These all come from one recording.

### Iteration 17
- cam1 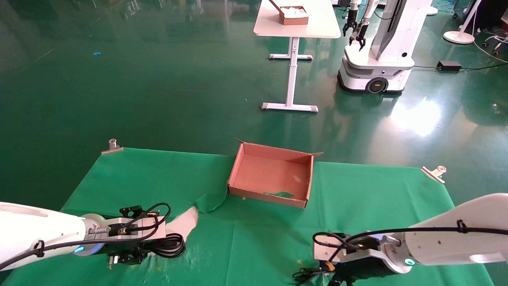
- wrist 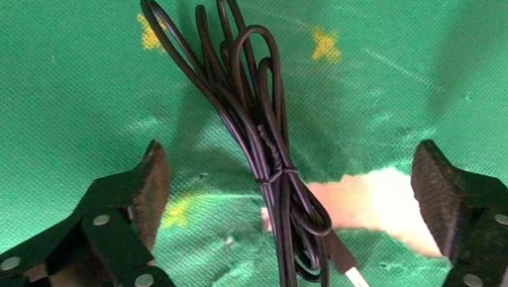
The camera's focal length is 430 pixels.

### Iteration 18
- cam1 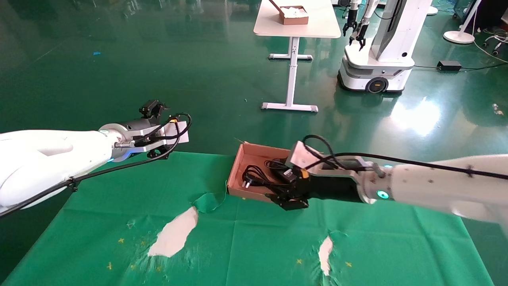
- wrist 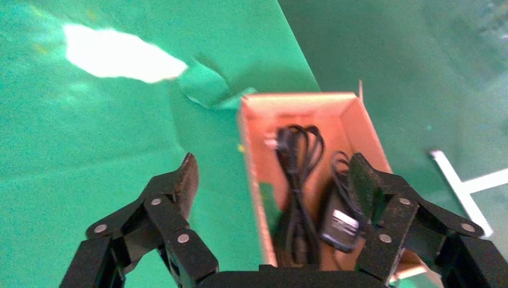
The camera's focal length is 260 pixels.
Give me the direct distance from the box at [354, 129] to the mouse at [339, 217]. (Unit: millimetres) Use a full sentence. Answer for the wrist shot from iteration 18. As the crow flies, the box at [354, 129] to the mouse at [339, 217] is 154 millimeters.
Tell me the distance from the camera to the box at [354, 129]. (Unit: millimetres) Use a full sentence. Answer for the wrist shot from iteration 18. The box at [354, 129] sits 421 millimeters from the camera.
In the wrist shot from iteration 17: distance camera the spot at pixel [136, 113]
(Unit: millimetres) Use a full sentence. The spot at pixel [136, 113] appears at a camera distance of 170 millimeters.
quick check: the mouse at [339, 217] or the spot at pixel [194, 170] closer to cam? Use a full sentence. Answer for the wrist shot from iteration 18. Of the two, the mouse at [339, 217] and the spot at pixel [194, 170], the one nearest the camera is the spot at pixel [194, 170].
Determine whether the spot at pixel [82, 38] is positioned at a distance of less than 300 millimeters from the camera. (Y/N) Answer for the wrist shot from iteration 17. Y
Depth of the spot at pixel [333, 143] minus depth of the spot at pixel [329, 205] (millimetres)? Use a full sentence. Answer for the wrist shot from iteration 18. The offset in depth of the spot at pixel [333, 143] relative to the spot at pixel [329, 205] is 73 millimeters.
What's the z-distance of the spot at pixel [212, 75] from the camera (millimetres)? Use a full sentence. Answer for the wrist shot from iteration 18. As far as I can tell, the spot at pixel [212, 75] is 408 millimeters from the camera.
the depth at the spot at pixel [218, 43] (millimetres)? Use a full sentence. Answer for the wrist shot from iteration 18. From where the picture was taken, the spot at pixel [218, 43] is about 449 millimeters away.
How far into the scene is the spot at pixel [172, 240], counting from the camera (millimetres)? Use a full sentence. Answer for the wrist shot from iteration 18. The depth at the spot at pixel [172, 240] is 83 millimeters.
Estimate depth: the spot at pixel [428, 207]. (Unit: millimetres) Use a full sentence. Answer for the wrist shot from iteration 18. Along the camera's viewing axis, the spot at pixel [428, 207] is 101 millimeters out.
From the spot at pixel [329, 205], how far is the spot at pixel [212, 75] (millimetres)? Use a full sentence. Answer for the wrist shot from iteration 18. Taking depth into account, the spot at pixel [329, 205] and the spot at pixel [212, 75] are 259 millimeters apart.
